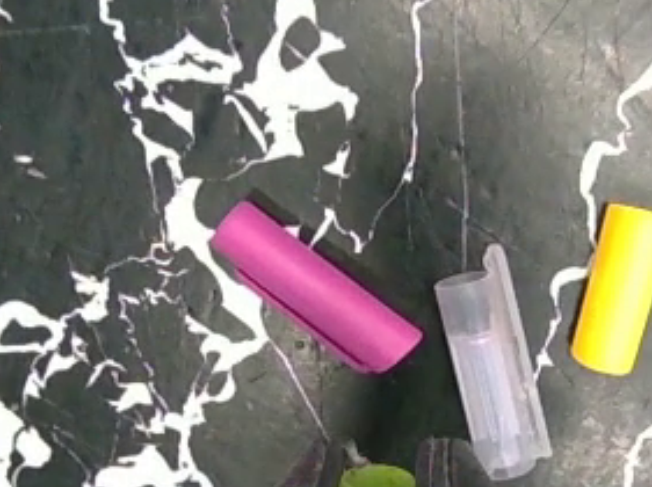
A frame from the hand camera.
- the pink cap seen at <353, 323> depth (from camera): 0.17 meters
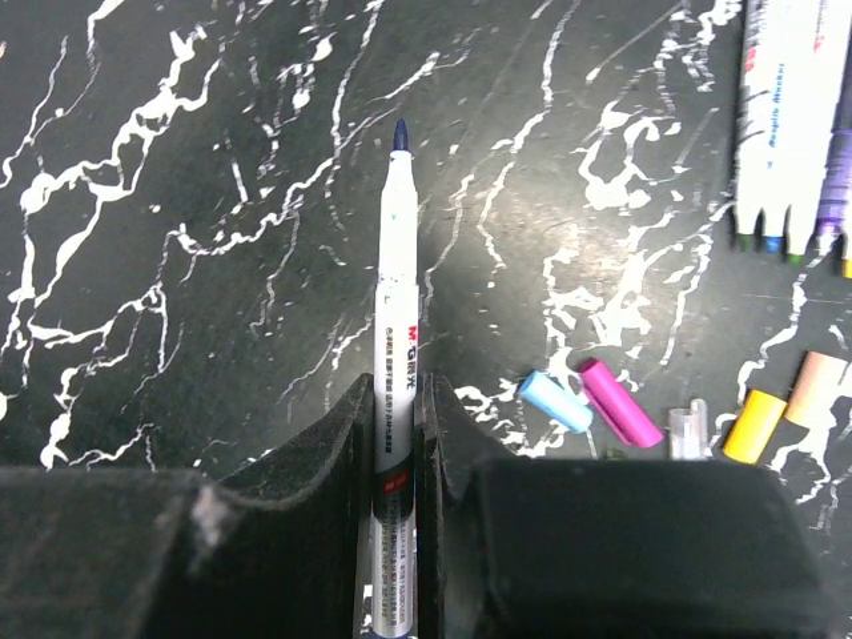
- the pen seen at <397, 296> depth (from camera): 0.13 meters
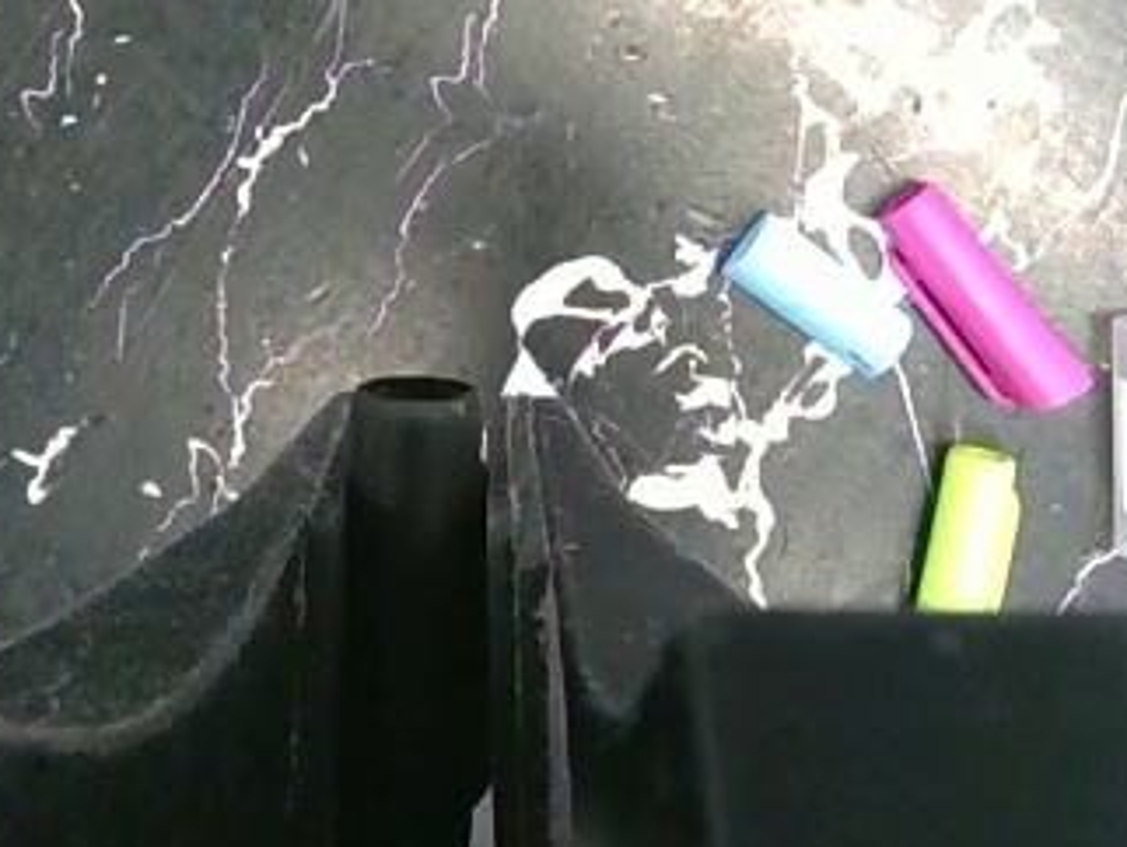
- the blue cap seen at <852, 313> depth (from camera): 0.22 meters
